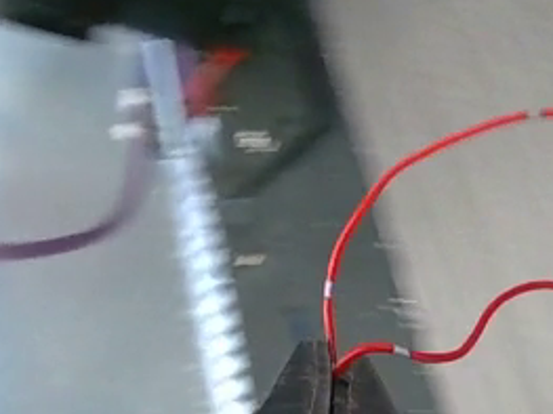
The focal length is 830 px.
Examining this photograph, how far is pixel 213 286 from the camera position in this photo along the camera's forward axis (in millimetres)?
397

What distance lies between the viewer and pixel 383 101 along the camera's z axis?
0.322 metres

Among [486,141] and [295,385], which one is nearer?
[295,385]

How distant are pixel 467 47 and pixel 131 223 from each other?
0.246m

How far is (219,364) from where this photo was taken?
0.383 meters

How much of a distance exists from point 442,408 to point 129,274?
0.787 ft

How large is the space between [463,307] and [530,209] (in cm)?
4.1

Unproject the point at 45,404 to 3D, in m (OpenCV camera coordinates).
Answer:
(-0.149, 0.128, 0.537)

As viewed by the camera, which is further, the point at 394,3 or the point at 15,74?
the point at 15,74

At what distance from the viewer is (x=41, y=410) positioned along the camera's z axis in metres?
0.542

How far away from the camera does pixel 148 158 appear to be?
0.466 m

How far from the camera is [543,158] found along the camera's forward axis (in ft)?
0.845

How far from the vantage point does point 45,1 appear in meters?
0.317

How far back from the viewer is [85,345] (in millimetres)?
501

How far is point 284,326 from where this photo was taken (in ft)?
1.141

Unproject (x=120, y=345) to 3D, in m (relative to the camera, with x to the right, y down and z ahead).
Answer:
(-0.087, 0.078, 0.467)

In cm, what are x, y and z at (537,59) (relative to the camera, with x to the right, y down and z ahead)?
(8.5, -4.8, 26.5)

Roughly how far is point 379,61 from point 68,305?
0.948 ft

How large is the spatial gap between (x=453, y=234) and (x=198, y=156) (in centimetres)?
17.1

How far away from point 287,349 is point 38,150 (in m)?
0.324

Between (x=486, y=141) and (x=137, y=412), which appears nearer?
(x=486, y=141)

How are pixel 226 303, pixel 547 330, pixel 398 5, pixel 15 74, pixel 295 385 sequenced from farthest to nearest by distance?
1. pixel 15 74
2. pixel 226 303
3. pixel 398 5
4. pixel 547 330
5. pixel 295 385

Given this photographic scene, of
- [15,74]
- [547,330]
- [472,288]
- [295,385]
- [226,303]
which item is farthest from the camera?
[15,74]
